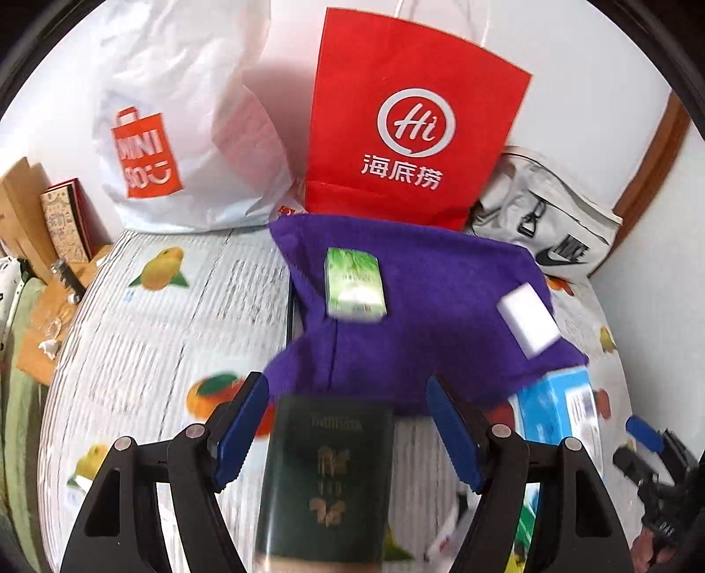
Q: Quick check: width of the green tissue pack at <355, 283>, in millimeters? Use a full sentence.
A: The estimated width of the green tissue pack at <355, 283> is 57 millimeters.
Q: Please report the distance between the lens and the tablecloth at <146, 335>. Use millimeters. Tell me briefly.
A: The tablecloth at <146, 335> sits 216 millimeters from the camera.
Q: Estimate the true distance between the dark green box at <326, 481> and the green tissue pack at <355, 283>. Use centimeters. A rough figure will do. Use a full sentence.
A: The green tissue pack at <355, 283> lies at a distance from the dark green box at <326, 481> of about 17 centimeters.
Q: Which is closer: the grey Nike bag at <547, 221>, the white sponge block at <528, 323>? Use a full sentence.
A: Out of the grey Nike bag at <547, 221> and the white sponge block at <528, 323>, closest to the camera is the white sponge block.
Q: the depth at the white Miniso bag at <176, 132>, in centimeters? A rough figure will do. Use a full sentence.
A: The estimated depth of the white Miniso bag at <176, 132> from the camera is 16 centimeters.
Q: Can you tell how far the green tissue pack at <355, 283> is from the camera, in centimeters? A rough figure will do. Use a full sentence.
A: The green tissue pack at <355, 283> has a depth from the camera of 26 centimeters.
